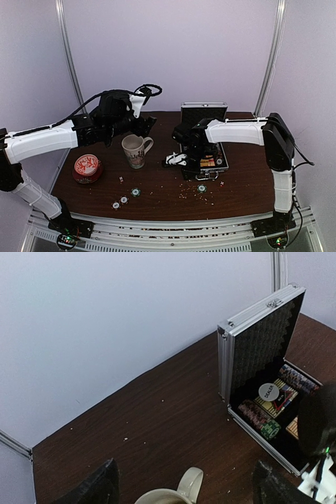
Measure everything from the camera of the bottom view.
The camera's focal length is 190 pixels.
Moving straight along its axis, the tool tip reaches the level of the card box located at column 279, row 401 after 252mm.
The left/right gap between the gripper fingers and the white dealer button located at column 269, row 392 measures 183mm to the right.
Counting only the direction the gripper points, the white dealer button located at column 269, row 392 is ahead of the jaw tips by 271mm.
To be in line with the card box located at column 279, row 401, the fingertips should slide 204mm to the right.
